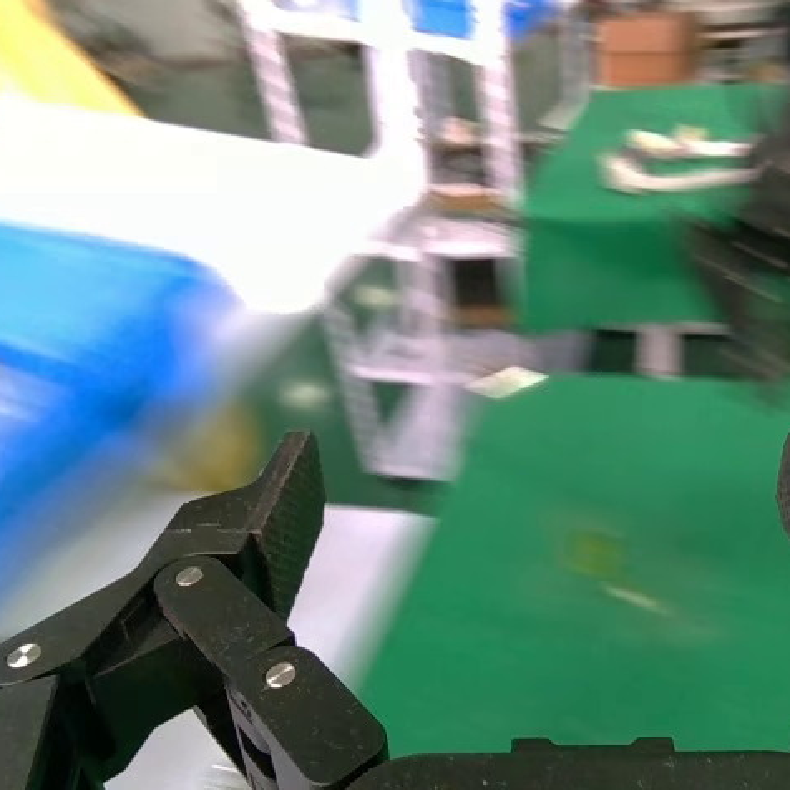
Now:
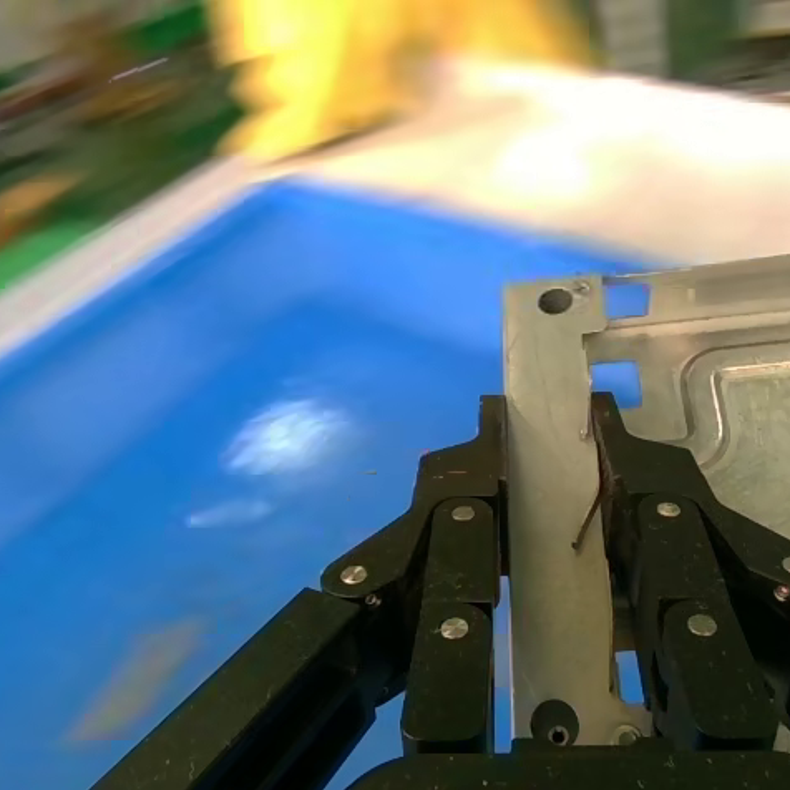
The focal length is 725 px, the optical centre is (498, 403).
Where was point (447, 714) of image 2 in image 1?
on the gripper
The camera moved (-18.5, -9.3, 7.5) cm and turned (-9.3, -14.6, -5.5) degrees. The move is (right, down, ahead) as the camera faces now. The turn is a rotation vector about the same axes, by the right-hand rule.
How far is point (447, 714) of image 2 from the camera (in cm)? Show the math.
Match in image 1: it moves with the camera, so can't triangulate
Depth by eye: about 8.4 cm
